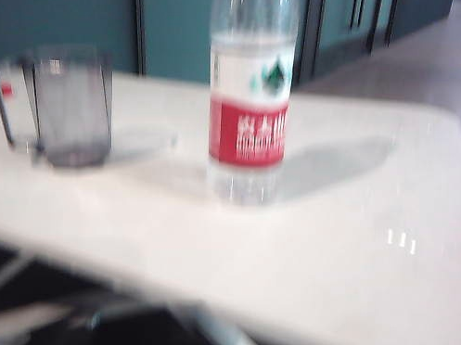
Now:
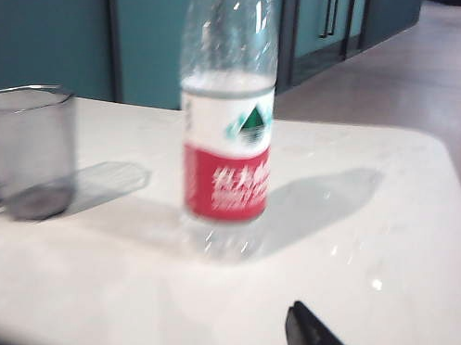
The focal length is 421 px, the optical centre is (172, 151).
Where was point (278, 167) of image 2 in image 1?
[297, 134]
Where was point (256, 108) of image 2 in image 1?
[277, 63]
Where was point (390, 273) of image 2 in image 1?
[396, 219]
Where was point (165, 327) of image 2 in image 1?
[192, 252]
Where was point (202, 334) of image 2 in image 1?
[224, 258]
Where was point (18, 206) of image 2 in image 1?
[61, 156]
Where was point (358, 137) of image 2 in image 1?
[376, 112]
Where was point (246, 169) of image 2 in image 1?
[266, 118]
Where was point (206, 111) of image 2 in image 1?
[232, 66]
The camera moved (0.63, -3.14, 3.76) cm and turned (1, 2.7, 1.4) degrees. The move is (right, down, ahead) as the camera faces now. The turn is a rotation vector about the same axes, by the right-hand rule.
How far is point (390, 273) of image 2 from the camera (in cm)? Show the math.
In image 1: (396, 219)
Lens distortion: small
Corrected for the turn = (396, 219) rotated by (-1, -2.7, -1.4) degrees = (373, 220)
Shift in y = 220 - 273 = -53 px
Pixels from centre = 220 - 151 = 69 px
Depth = (focal length * move down - pixels from centre * move ahead) / shift = (421 * (-3.14) - 69 * 3.76) / (-53) = (-1321.94 - 259.44) / (-53) = -1581.38 / (-53) = 29.8 cm
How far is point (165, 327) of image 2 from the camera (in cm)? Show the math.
In image 1: (192, 252)
Lens distortion: small
Corrected for the turn = (192, 252) rotated by (-1, -2.7, -1.4) degrees = (175, 259)
Shift in y = 259 - 327 = -68 px
Pixels from centre = 259 - 151 = 108 px
Depth = (focal length * move down - pixels from centre * move ahead) / shift = (421 * (-3.14) - 108 * 3.76) / (-68) = (-1321.94 - 406.08) / (-68) = -1728.02 / (-68) = 25.4 cm
